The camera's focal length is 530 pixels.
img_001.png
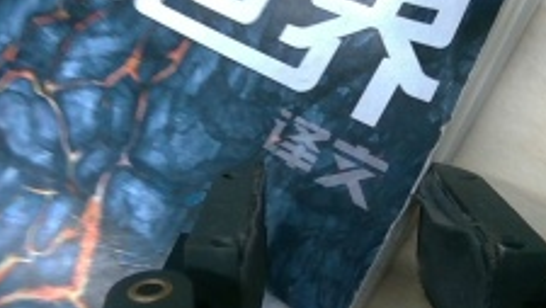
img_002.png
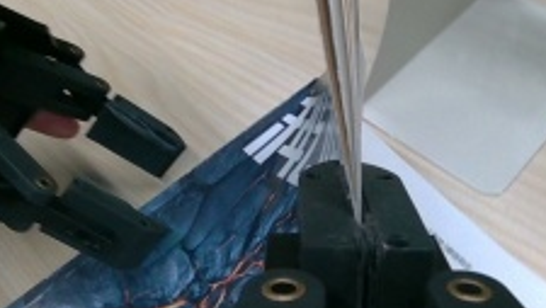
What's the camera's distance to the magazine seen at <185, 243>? 0.237 m
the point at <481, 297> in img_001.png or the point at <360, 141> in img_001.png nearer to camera The point at <481, 297> in img_001.png
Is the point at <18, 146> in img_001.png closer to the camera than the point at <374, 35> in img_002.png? Yes
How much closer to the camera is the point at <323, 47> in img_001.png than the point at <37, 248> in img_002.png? 0.152 m
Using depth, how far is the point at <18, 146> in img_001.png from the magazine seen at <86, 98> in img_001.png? 0.021 m
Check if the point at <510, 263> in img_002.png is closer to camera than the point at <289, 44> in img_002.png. Yes
